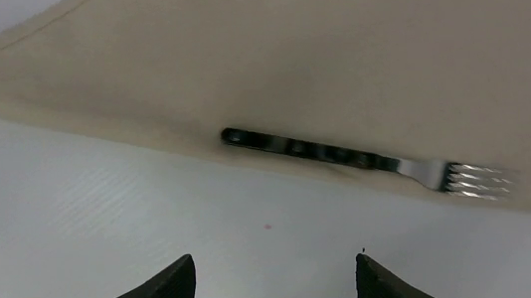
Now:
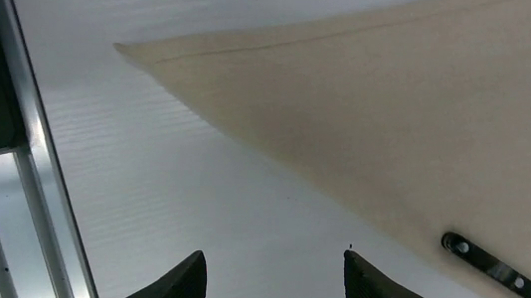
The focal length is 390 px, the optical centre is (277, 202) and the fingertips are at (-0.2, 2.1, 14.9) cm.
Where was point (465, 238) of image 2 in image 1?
[238, 129]
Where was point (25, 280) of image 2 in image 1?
out of view
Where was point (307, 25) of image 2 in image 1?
[38, 14]
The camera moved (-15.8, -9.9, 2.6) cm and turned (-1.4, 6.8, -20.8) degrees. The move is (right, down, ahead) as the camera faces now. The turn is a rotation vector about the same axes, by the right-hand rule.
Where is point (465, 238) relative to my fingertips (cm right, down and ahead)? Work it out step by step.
In image 1: (238, 129)
Lens distortion: small
Without the rotation = (238, 129) rotated by (1.4, -6.8, 20.8) degrees = (222, 100)
Shift in x = 222 - 465 = -243 px
Pixels from centre = 222 - 277 = -55 px
Depth = (focal length * move right - pixels from centre * move ahead) / shift = (390 * (-15.8) - (-55) * 2.6) / (-243) = (-6162 - (-143)) / (-243) = -6019 / (-243) = 24.8 cm
Right of the camera = (x - centre x) * depth / focal length = (465 - 277) * 24.8 / 390 = 12.0 cm
Down from the camera = (y - centre y) * depth / focal length = (238 - 202) * 24.8 / 390 = 2.3 cm
From the fingertips = (right, down, depth) - fingertips = (12.0, 2.3, 24.8) - (-0.2, 2.1, 14.9) = (12.2, 0.2, 9.9) cm
Is that point where the fingertips would close? no
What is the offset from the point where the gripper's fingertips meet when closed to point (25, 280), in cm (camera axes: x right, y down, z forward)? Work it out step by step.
In image 1: out of view, so can't triangulate
Depth by eye ~ 21.5 cm
Right of the camera ~ -14.1 cm
Down from the camera ~ 4.4 cm
From the fingertips = (right, down, depth) - fingertips = (-14.1, 4.4, 21.5) - (-0.2, 2.1, 14.9) = (-13.9, 2.3, 6.6) cm
Is that point where the fingertips would close? no
